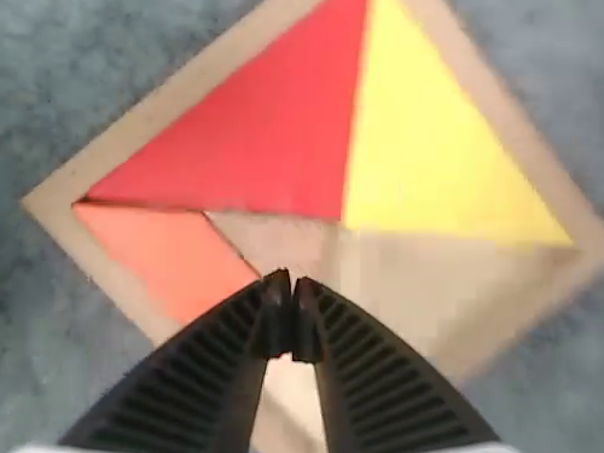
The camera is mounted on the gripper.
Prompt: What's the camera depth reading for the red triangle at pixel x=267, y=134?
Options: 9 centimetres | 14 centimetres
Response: 14 centimetres

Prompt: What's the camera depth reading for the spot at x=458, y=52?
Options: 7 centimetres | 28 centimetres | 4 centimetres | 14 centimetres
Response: 14 centimetres

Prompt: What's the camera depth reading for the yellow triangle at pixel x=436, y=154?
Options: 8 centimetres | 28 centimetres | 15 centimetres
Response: 15 centimetres

